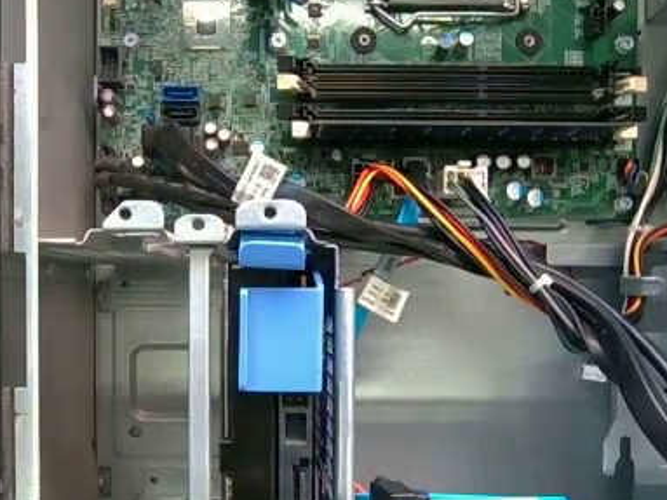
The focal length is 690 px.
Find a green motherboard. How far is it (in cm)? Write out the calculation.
Location: (181, 27)
Edges: (100, 49), (636, 49)
Size in the image = 636 − 100 = 536 px
Physical size ≈ 24.1 cm
Distance = focal length × physical size ÷ size in the image = 690 × 24.1 ÷ 536 = 31.0 cm
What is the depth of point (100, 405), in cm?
32.6
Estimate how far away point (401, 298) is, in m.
0.27
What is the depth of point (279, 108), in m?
0.30
